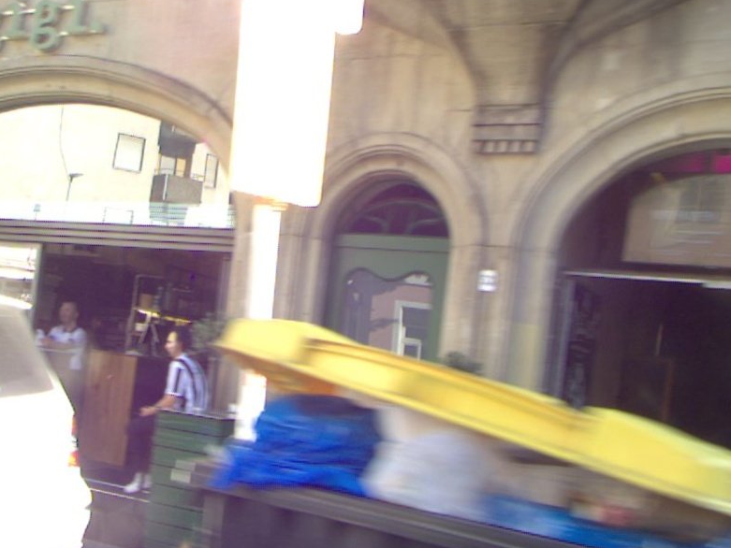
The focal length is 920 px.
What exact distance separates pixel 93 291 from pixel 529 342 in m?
8.50

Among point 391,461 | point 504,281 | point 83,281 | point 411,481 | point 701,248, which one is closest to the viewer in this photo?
point 411,481

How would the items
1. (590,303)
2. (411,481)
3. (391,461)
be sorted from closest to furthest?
(411,481) → (391,461) → (590,303)

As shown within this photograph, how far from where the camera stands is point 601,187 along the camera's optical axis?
6860 mm

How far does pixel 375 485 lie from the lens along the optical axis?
221 cm

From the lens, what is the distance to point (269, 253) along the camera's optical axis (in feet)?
24.0

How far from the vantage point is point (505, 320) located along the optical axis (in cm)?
668

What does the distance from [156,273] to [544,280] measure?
196 inches

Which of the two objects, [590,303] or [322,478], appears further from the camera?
[590,303]

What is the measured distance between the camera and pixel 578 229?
328 inches

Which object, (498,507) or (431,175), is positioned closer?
(498,507)

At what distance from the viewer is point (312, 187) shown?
3.54m

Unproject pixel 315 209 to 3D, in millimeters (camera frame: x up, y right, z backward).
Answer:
(229, -191, -3474)

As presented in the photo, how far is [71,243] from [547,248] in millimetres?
4139

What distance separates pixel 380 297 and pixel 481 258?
37.0 inches

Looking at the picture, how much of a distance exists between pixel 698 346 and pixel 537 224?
941 centimetres

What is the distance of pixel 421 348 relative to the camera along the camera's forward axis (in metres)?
7.23

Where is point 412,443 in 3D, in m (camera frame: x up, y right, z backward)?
(-0.39, 0.11, -2.22)

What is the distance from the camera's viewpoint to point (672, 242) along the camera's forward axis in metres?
7.19

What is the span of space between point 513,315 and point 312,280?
1.53 m

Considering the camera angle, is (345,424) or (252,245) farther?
(252,245)

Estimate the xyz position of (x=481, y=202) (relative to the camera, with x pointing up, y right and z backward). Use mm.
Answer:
(464, 773, -6809)

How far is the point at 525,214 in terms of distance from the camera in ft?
22.1
